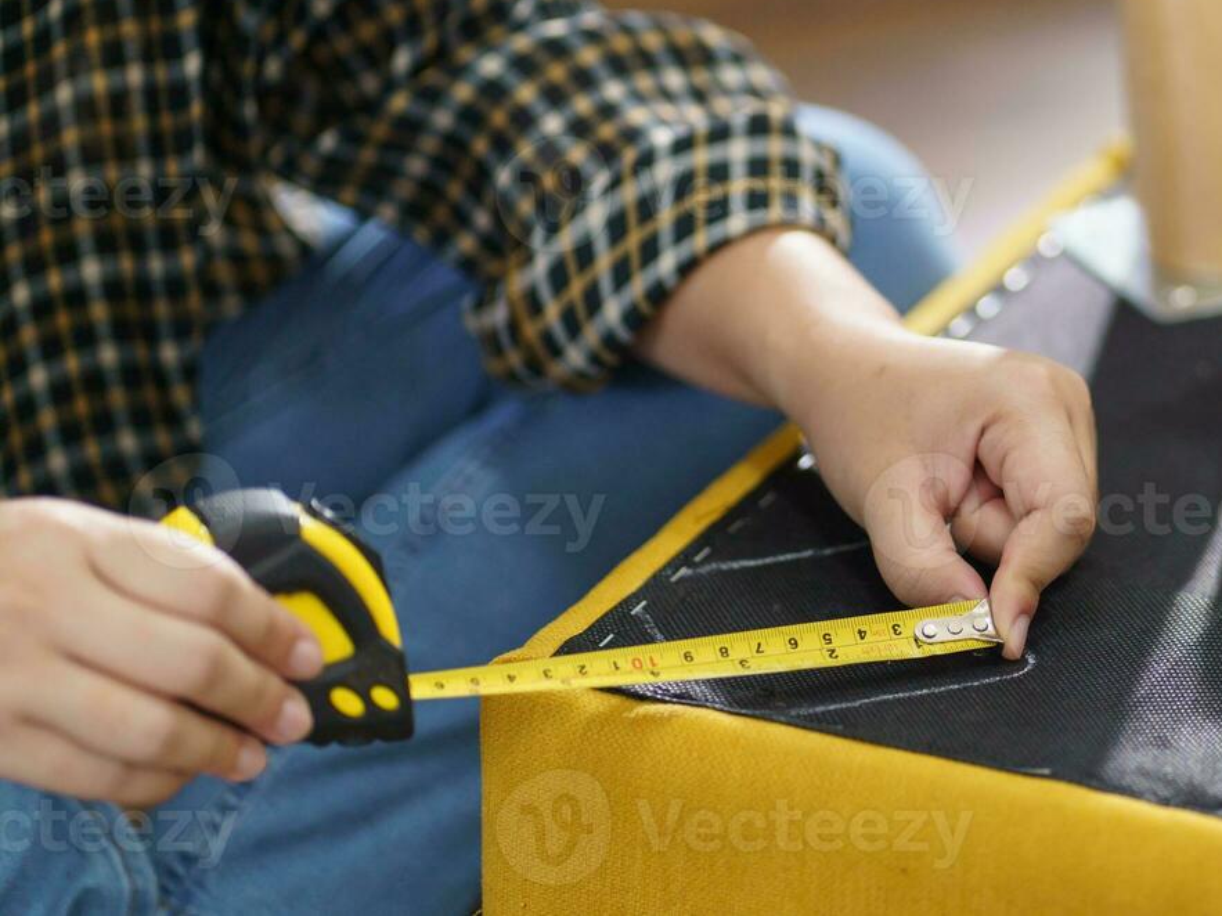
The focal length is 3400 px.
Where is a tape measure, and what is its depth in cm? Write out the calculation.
Position in the image: (377, 639)
Edge pixels: (163, 518), (994, 646)
Size in pixels = sqrt((994 - 163)**2 + (646 - 518)**2) = 841 px
Physical size ~ 19.8 cm
Distance = focal length * physical size / size in pixels = 3400 * 19.8 / 841 = 80.0 cm
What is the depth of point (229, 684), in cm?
77.8
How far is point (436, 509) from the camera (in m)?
0.932
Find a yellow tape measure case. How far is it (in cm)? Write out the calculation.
Position in the image: (321, 603)
Edge pixels: (241, 490), (407, 738)
Size in pixels = sqrt((407 - 241)**2 + (738 - 490)**2) = 298 px
Physical size ~ 7.0 cm
Distance = focal length * physical size / size in pixels = 3400 * 7.0 / 298 = 79.9 cm
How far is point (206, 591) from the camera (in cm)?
77.2
